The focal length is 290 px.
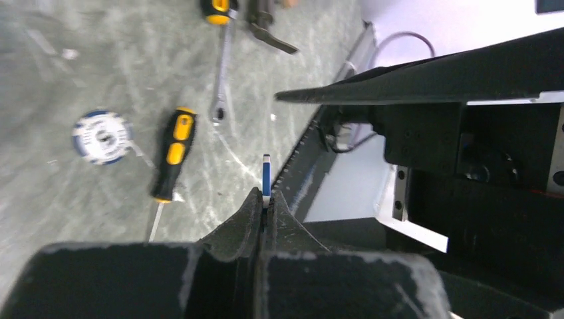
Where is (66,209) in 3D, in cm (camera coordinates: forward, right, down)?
(19.8, -15.0, 3.3)

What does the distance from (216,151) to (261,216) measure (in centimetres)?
22.0

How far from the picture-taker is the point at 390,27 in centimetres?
70.0

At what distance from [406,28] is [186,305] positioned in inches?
31.46

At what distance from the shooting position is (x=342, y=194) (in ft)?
2.170

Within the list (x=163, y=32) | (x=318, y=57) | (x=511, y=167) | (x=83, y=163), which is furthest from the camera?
(x=318, y=57)

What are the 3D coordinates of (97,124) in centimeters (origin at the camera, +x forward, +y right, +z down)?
(20.8, -13.4, -2.7)

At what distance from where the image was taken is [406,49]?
724 millimetres

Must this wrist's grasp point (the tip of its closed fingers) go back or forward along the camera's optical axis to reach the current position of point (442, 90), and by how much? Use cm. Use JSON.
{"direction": "back", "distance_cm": 3.2}

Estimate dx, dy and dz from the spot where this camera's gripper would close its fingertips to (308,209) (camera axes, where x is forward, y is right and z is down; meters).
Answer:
(0.366, 0.056, 0.069)

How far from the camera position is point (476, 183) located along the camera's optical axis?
0.133 m

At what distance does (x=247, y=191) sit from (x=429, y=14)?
23.42 inches

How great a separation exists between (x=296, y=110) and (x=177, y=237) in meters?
0.262

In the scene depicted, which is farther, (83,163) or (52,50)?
(83,163)

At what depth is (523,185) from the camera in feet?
0.398

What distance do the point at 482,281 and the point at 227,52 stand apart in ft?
0.954

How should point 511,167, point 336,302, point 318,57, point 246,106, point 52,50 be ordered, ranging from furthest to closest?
point 318,57
point 246,106
point 52,50
point 511,167
point 336,302

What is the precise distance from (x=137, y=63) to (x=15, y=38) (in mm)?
74

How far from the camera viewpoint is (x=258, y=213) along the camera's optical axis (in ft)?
0.348

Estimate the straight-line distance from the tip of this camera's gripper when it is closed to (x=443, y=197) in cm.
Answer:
9.2

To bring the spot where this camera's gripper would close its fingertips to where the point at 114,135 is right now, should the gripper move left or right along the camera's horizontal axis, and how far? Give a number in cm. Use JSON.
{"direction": "left", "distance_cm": 12.2}

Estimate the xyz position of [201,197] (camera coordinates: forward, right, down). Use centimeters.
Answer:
(30.4, -8.4, 3.8)

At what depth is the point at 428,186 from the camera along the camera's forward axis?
6.30 inches

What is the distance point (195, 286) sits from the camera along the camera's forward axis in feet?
0.118

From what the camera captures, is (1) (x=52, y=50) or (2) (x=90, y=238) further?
(2) (x=90, y=238)

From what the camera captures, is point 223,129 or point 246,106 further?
point 246,106

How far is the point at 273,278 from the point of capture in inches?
1.27
